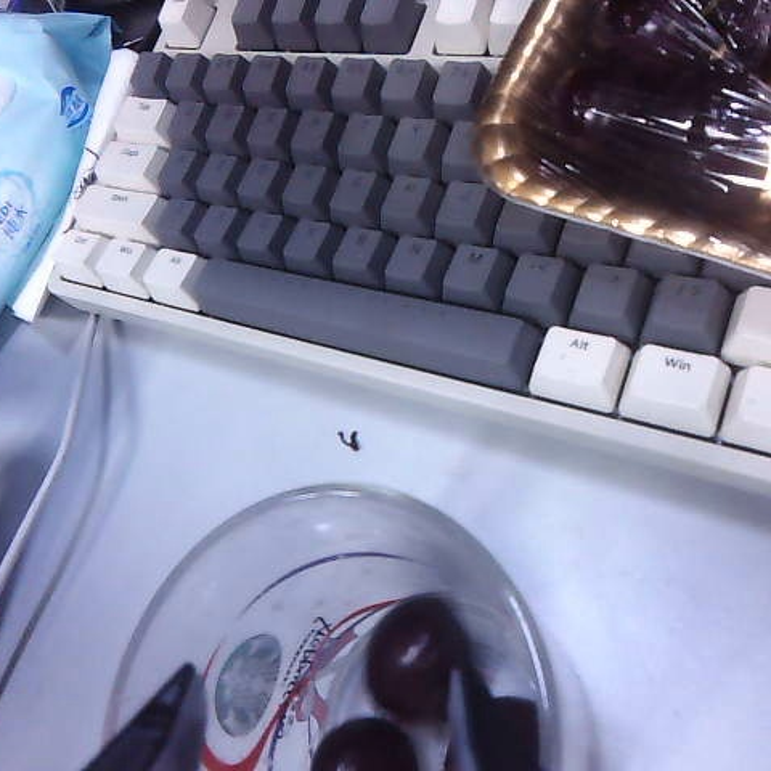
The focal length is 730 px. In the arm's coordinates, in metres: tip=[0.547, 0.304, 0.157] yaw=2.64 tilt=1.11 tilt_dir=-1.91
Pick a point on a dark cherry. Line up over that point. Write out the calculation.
Dark cherry: at (371, 742)
Spot straight below the gripper: (505, 745)
Gap right in the image: about -0.025 m
Gap up in the image: about -0.001 m
Image right, in the arm's axes = (cos(yaw), sin(yaw)) = (cos(2.64), sin(2.64)) = (-0.877, 0.481)
Image up, in the arm's axes = (-sin(yaw), cos(yaw)) = (-0.481, -0.877)
Move = gap right * image right + gap up * image up = -0.025 * (-0.877, 0.481) + (-0.001) * (-0.481, -0.877) = (0.022, -0.011) m
Goal = tip + move = (0.547, 0.304) + (0.022, -0.011) = (0.569, 0.293) m
Distance to move = sqrt(0.022^2 + (-0.011)^2) = 0.025 m
Already lined up (within 0.02 m)? 0.025 >= 0.02, so no
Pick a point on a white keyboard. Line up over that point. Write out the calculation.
White keyboard: at (288, 208)
Spot straight below the gripper: (505, 745)
Gap right in the image: about -0.053 m
Gap up in the image: about 0.155 m
Image right, in the arm's axes = (cos(yaw), sin(yaw)) = (cos(2.64), sin(2.64)) = (-0.877, 0.481)
Image up, in the arm's axes = (-sin(yaw), cos(yaw)) = (-0.481, -0.877)
Move = gap right * image right + gap up * image up = -0.053 * (-0.877, 0.481) + 0.155 * (-0.481, -0.877) = (-0.028, -0.161) m
Goal = tip + move = (0.547, 0.304) + (-0.028, -0.161) = (0.519, 0.143) m
Distance to move = sqrt((-0.028)^2 + (-0.161)^2) = 0.163 m
Already lined up (within 0.02 m)? 0.163 >= 0.02, so no
